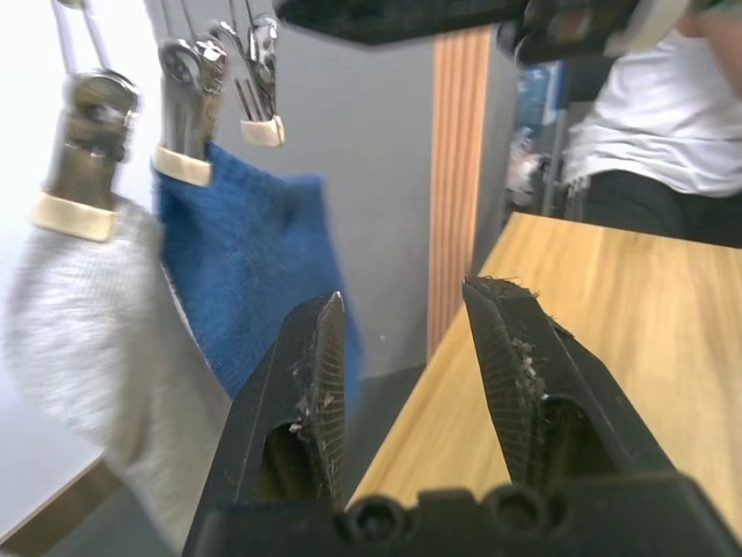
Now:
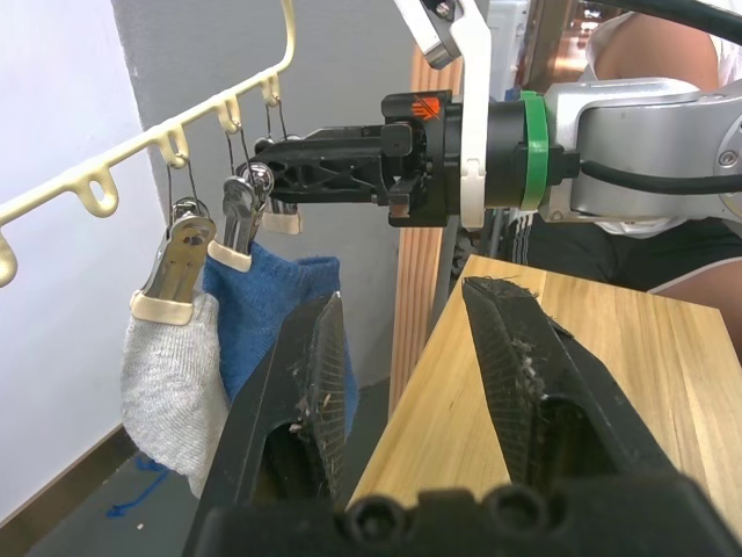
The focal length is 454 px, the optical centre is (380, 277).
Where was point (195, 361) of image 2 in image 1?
[111, 287]
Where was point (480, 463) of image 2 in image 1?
hidden
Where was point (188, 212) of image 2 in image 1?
[87, 78]
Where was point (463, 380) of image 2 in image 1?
hidden
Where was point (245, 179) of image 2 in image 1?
[180, 49]
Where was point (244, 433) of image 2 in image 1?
on the gripper
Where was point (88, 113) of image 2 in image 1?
hidden
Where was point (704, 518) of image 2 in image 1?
on the gripper
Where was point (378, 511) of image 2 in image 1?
on the gripper
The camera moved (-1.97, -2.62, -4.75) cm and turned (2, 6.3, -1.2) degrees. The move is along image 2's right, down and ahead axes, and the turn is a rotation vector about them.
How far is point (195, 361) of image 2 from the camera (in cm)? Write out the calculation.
Same point in image 1: (111, 287)
Lens distortion: small
Corrected for the turn = (111, 287) rotated by (-2, -6.3, 1.2) degrees = (38, 298)
Disparity in x = 38 - 195 = -157 px
Pixels from centre = 38 - 380 = -342 px
Depth = (focal length * move right - pixels from centre * move ahead) / disparity = (454 * (-1.97) - (-342) * (-4.75)) / (-157) = (-894.38 - 1624.5) / (-157) = -2518.88 / (-157) = 16.0 cm
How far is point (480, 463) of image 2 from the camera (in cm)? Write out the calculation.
Same point in image 1: hidden, so can't triangulate
Depth by eye ≈ 35.5 cm
